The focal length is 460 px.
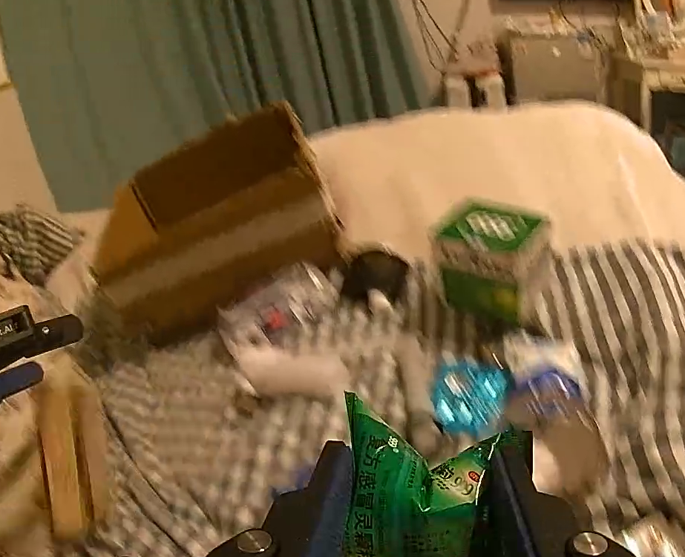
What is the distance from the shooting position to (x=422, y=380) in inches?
14.55

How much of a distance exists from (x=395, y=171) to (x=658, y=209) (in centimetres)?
37.2

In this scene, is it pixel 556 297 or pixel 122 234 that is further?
pixel 122 234

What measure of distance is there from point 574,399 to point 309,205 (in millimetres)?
322

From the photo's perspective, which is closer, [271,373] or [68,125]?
[271,373]

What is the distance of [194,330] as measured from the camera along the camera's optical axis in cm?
53.9

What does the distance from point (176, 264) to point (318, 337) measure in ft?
0.580

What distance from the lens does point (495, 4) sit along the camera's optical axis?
75.53 inches

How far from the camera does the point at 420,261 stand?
20.19 inches

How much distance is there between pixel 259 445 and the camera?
1.203 ft

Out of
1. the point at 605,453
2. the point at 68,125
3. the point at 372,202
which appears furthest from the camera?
the point at 68,125

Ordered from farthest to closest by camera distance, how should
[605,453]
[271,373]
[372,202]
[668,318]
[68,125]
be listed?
1. [68,125]
2. [372,202]
3. [271,373]
4. [668,318]
5. [605,453]

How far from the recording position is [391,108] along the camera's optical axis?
230.6cm

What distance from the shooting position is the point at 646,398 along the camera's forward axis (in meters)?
0.263

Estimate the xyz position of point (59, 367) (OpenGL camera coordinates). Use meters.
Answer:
(-0.229, -0.061, -0.310)

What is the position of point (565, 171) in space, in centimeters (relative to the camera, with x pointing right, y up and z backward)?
(31.7, 16.6, -60.0)

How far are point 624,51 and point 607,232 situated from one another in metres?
1.954

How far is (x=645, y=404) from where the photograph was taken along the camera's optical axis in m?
0.262

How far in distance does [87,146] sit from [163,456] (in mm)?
1242

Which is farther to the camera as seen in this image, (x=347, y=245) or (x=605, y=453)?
(x=347, y=245)

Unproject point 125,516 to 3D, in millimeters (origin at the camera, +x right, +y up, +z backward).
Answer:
(-196, -192, -324)

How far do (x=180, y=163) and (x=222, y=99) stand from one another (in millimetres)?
1650

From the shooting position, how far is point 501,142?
2.225ft
